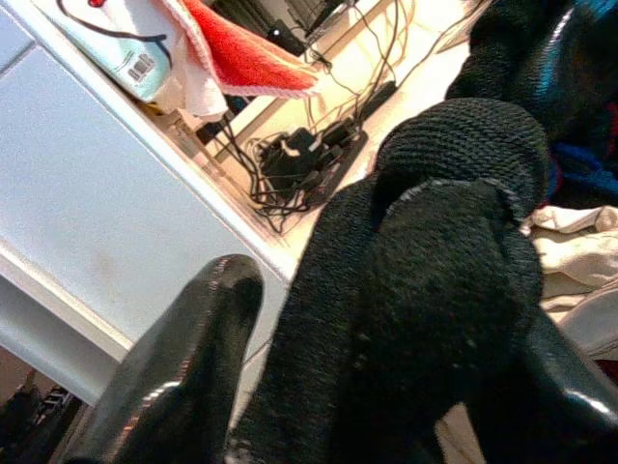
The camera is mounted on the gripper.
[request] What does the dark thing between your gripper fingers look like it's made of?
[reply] It looks like it's made of soft knitted or woven fabric.
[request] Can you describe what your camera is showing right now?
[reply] Dark fabric is held up close between your black gripper fingers, with a white surface, a tangle of black cables, a red cloth and some other fabrics around it.
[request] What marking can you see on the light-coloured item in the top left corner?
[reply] a barcode
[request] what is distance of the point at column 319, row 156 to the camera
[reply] The depth is 798 mm.
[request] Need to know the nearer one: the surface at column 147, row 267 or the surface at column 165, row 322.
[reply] The surface at column 165, row 322, it seems.
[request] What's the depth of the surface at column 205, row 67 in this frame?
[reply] Somewhere near 390 mm.
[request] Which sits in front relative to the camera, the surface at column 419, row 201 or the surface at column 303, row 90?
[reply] I'd say the surface at column 419, row 201.
